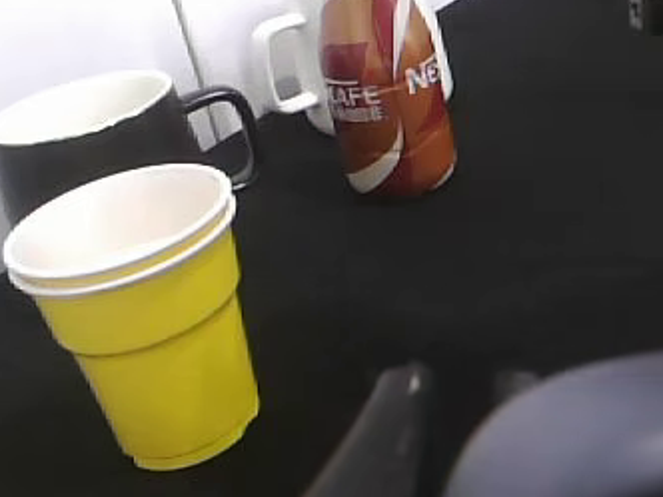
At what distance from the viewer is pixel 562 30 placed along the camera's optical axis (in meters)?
0.64

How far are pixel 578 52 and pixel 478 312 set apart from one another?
0.29 m

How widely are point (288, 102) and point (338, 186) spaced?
88 millimetres

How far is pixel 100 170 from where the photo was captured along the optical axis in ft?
1.37

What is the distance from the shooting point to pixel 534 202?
440mm

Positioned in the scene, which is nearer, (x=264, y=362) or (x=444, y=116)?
(x=264, y=362)

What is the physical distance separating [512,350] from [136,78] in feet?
0.73

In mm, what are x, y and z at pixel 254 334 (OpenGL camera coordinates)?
(-30, -34, -399)

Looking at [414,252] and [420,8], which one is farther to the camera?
[420,8]

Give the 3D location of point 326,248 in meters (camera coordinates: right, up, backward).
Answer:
(-0.002, 0.000, -0.449)

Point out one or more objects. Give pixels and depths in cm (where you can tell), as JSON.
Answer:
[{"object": "black mug", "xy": [98, 130], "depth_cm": 41.4}, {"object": "yellow cup", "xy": [136, 314], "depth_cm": 30.7}, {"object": "Nescafe bottle", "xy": [380, 70], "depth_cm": 45.3}, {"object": "white mug", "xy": [308, 0]}]

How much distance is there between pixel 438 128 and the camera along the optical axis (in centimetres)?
47.4

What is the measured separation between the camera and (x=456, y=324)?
0.37m

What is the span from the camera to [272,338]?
0.39 metres

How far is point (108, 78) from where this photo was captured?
0.47 meters

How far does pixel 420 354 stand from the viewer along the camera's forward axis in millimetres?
360
